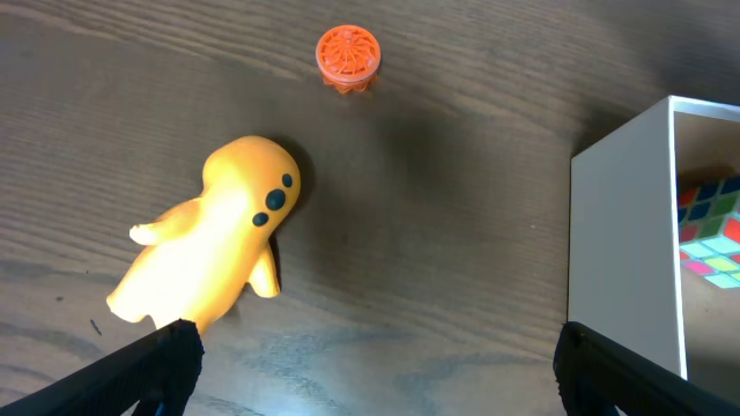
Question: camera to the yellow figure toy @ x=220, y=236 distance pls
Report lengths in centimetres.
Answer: Roughly 22.1cm from the viewpoint.

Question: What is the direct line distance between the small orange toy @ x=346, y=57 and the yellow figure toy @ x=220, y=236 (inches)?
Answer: About 6.7in.

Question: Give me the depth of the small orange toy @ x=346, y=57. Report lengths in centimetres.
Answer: Its depth is about 29.7cm.

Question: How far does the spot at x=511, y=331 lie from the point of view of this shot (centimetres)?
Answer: Depth: 27.7cm.

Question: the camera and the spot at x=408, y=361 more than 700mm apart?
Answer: No.

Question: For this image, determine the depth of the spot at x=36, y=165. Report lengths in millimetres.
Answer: The camera is 283mm from the spot at x=36, y=165.

